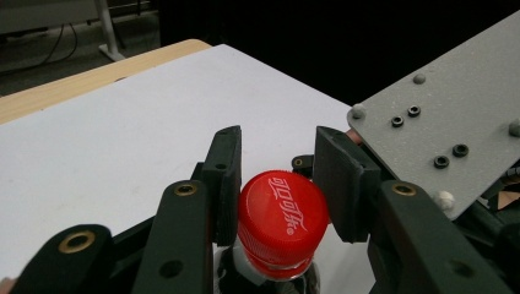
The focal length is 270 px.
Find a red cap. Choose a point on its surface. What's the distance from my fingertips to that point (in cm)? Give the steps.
Where the fingertips would meet: pixel (282, 164), depth ≈ 11.4 cm
Red cap: pixel (282, 223), depth ≈ 8.7 cm
Forward = object depth − fingertip depth = 8.7 − 11.4 = -2.7 cm
Right of the fingertips ≈ -0.2 cm
Down from the fingertips ≈ 1.7 cm
Distance = √(forward² + right² + down²) = √((-2.7)² + (-0.2)² + 1.7²) = 3.2 cm
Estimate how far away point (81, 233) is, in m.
0.061
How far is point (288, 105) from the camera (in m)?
0.489
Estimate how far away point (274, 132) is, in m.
0.431
